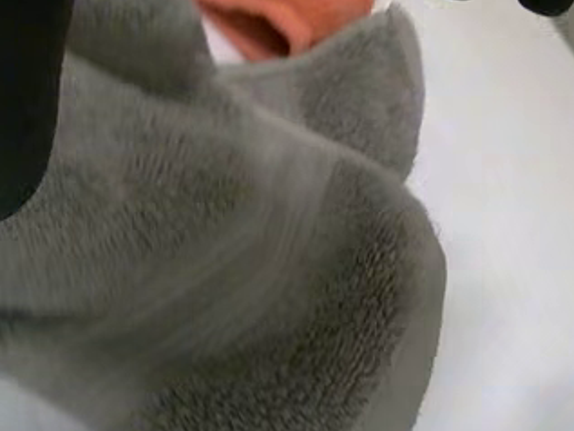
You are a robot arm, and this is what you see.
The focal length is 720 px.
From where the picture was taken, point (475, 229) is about 38.7 cm away.
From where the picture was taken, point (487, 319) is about 34.7 cm away.
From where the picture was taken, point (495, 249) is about 38.6 cm away.
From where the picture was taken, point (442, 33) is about 49.7 cm away.
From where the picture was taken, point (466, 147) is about 43.3 cm away.
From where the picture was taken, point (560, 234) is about 43.7 cm away.
